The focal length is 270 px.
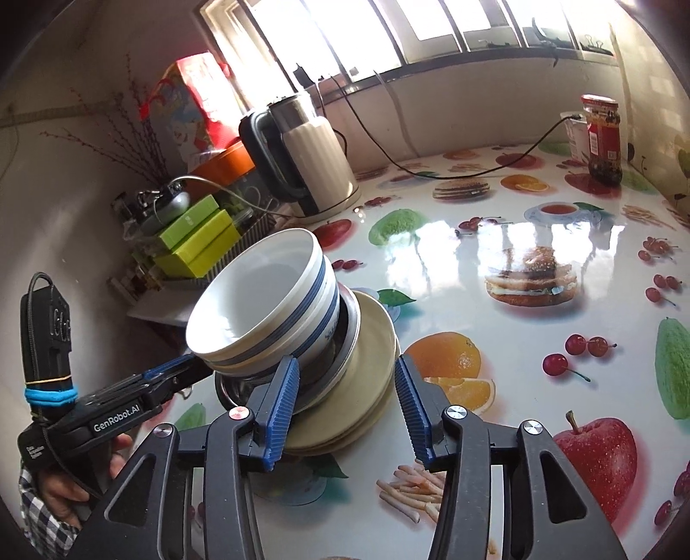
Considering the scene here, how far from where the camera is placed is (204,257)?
0.491m

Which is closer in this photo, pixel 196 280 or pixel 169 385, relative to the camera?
pixel 169 385

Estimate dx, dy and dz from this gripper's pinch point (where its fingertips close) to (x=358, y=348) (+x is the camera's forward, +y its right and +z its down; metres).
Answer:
(0.073, 0.009, 0.006)

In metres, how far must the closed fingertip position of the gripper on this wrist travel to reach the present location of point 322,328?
0.029

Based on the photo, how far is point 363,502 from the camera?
0.133 metres

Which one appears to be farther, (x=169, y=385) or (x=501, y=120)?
(x=501, y=120)

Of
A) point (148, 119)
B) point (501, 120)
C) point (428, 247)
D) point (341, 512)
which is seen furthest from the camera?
point (148, 119)

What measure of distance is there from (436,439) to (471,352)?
13.4cm

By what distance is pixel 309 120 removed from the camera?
15.35 inches

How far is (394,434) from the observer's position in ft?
0.535

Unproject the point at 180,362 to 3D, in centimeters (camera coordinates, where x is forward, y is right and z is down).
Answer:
(16.5, -12.1, 5.2)

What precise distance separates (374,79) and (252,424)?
2.124ft

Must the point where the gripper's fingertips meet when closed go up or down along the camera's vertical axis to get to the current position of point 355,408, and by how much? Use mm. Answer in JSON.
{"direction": "down", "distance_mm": 36}

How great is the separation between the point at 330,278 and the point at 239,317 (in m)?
0.082

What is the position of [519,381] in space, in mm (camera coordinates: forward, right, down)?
(148, 122, 61)

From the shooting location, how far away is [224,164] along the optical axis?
51.6cm

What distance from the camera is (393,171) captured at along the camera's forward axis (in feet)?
1.768

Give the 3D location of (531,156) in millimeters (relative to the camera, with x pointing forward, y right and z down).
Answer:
(361, 356, -259)

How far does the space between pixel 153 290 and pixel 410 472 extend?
3.167 ft

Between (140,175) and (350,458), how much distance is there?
1.061 m

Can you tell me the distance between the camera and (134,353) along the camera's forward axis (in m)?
0.818

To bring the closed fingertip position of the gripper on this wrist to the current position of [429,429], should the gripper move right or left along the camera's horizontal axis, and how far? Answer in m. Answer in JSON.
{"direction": "right", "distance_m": 0.025}

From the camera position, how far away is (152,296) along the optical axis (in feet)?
2.365

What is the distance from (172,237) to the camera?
18.04 inches

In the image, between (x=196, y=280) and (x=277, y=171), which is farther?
(x=196, y=280)

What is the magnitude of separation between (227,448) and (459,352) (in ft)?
0.579

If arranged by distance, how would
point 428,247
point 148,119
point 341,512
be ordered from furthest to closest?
point 148,119 → point 428,247 → point 341,512
